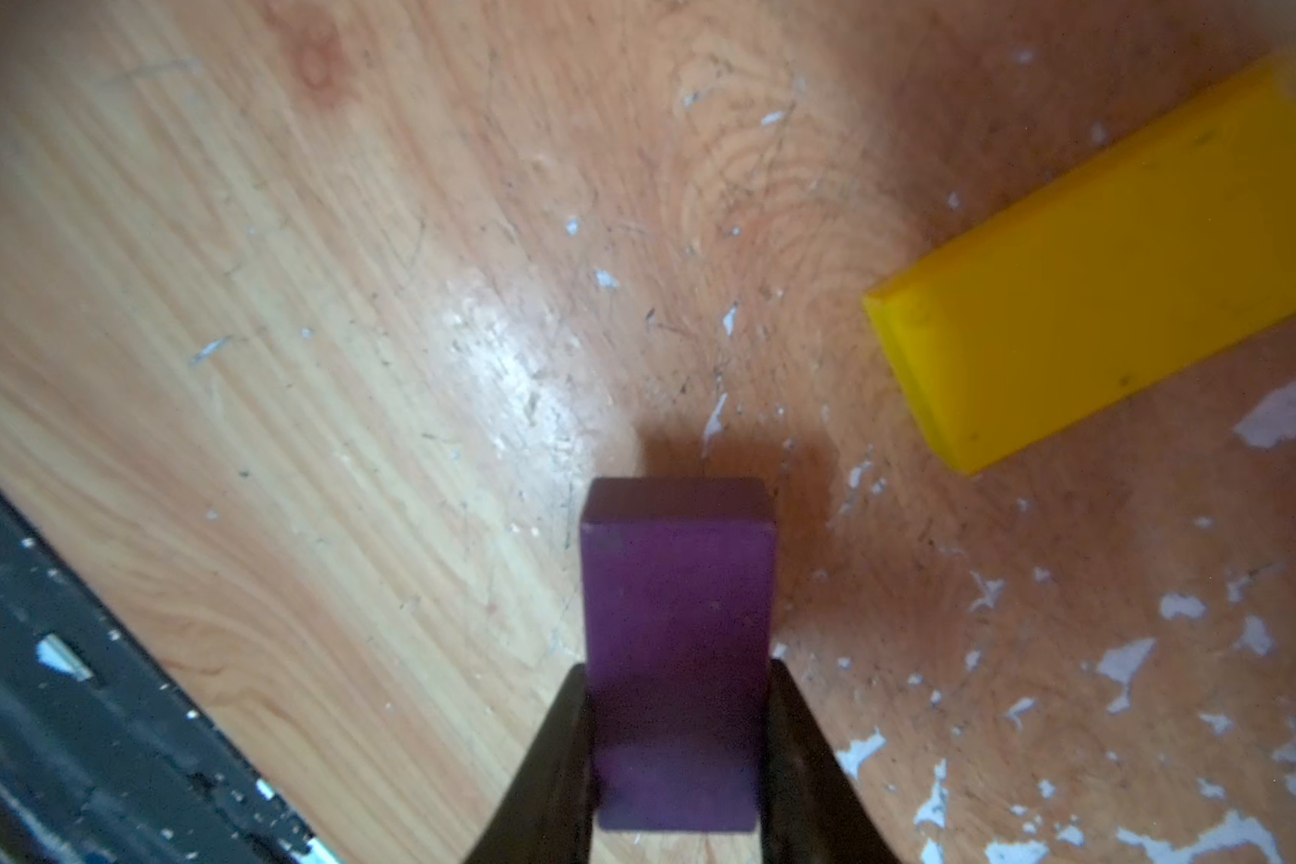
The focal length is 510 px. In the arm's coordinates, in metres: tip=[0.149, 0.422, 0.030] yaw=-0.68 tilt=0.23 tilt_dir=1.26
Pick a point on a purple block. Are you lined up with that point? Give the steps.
Purple block: pixel (678, 626)
Spot straight below the gripper: (681, 692)
Error right in the picture ~ 0.001 m
Error up in the picture ~ 0.021 m
Picture right, in the arm's axes = (cos(yaw), sin(yaw)) = (cos(-0.68), sin(-0.68)) = (0.778, -0.629)
Picture up, in the arm's axes = (-sin(yaw), cos(yaw)) = (0.629, 0.778)
Move = error right * picture right + error up * picture up = 0.001 * (0.778, -0.629) + 0.021 * (0.629, 0.778) = (0.014, 0.016) m
Goal = tip + move = (0.149, 0.422) + (0.014, 0.016) = (0.163, 0.438) m
Distance to move = sqrt(0.014**2 + 0.016**2) = 0.021 m
Lined up (within 0.02 m)? 0.021 >= 0.02, so no
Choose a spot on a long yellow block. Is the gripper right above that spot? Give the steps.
Long yellow block: pixel (1120, 264)
Spot straight below the gripper: (681, 692)
Error right in the picture ~ 0.063 m
Error up in the picture ~ 0.073 m
Picture right, in the arm's axes = (cos(yaw), sin(yaw)) = (cos(-0.68), sin(-0.68)) = (0.778, -0.629)
Picture up, in the arm's axes = (-sin(yaw), cos(yaw)) = (0.629, 0.778)
Move = error right * picture right + error up * picture up = 0.063 * (0.778, -0.629) + 0.073 * (0.629, 0.778) = (0.095, 0.017) m
Goal = tip + move = (0.149, 0.422) + (0.095, 0.017) = (0.244, 0.439) m
Distance to move = sqrt(0.095**2 + 0.017**2) = 0.097 m
Lined up (within 0.02 m)? 0.097 >= 0.02, so no
